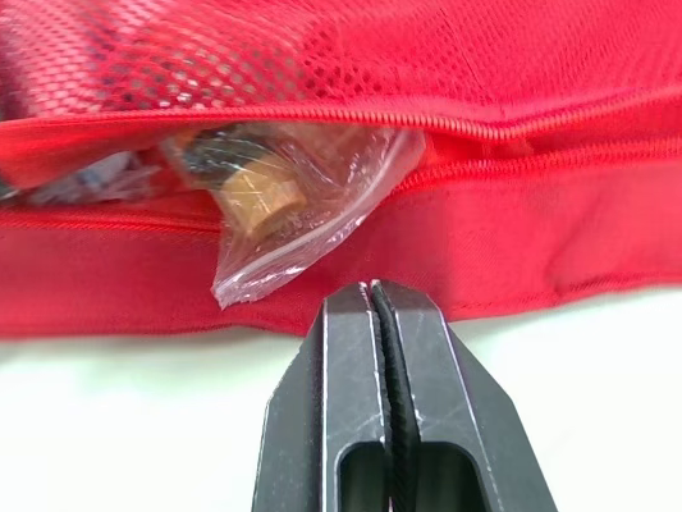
the point at (397, 192) z distance from camera = 11.2 cm.
the point at (222, 145) to the point at (485, 315) straight line = 6.9 cm.
camera range to the point at (485, 315) = 11.3 cm.
range the point at (518, 305) to the point at (495, 254) = 1.3 cm.
distance from the point at (161, 209) to the point at (77, 321) = 3.5 cm.
depth of the point at (161, 209) = 11.8 cm.
the point at (222, 145) depth = 10.8 cm.
